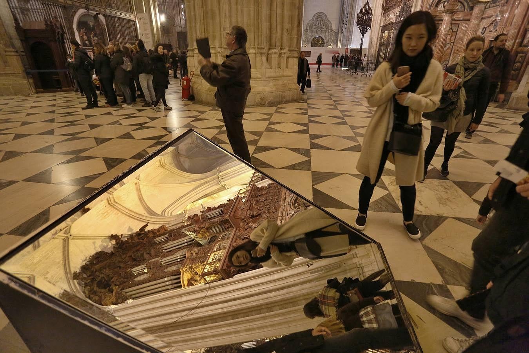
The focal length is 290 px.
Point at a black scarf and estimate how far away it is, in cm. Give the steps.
Pixel: (415, 79)
Endpoints: (396, 121), (427, 44)
Size in pixels = √((427 - 396)² + (121 - 44)²) = 83 px
Actual size ≈ 53.1 cm
Depth = focal length × actual size / size in pixels = 290 × 53.1 / 83 = 185.5 cm
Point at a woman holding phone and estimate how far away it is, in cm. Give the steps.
Pixel: (401, 113)
Endpoints: (363, 229), (420, 11)
Size in pixels = √((420 - 363)² + (229 - 11)²) = 225 px
Actual size ≈ 152.3 cm
Depth = focal length × actual size / size in pixels = 290 × 152.3 / 225 = 196.3 cm
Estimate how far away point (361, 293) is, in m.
1.072
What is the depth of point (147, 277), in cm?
109.1
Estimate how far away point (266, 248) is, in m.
1.193
